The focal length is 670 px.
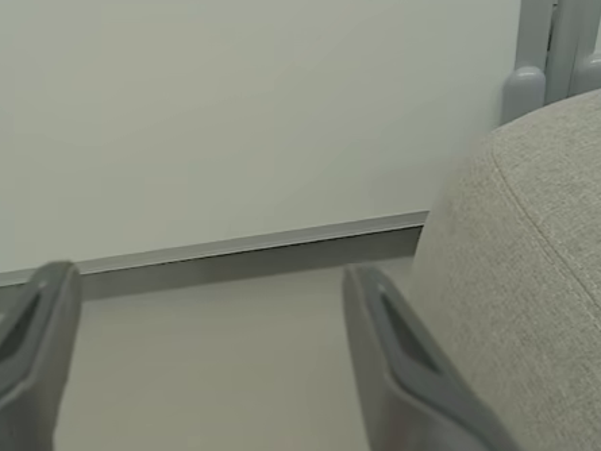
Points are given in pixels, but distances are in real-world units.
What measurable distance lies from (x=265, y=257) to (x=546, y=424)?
57.4cm

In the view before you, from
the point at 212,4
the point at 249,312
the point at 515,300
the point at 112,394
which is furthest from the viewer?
the point at 249,312

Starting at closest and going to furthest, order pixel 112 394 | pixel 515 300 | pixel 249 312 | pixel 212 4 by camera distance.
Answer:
pixel 515 300 < pixel 212 4 < pixel 112 394 < pixel 249 312

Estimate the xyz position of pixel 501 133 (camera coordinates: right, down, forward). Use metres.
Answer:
(0.123, -0.058, 0.439)

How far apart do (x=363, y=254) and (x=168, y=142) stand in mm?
294

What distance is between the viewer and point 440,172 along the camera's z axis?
75.9 cm

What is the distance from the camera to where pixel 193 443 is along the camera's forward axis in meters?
0.642

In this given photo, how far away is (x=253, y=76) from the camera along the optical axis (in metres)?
0.660

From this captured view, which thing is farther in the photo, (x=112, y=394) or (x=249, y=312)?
(x=249, y=312)

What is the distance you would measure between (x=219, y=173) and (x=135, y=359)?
23.3 cm

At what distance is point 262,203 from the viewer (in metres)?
0.752

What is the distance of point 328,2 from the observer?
2.068 ft

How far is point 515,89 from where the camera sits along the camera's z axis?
2.292 ft

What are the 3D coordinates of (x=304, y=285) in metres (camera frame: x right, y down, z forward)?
(0.004, 0.073, 0.813)

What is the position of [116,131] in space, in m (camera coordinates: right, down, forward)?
(-0.191, -0.098, 0.672)

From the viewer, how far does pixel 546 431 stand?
0.306 metres

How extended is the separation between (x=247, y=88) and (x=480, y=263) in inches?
14.18

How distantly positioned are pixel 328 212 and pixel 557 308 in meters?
0.457

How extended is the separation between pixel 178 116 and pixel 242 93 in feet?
0.227

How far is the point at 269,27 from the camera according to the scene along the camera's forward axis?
635mm

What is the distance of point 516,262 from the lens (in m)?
0.356

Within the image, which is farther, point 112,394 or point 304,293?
point 304,293
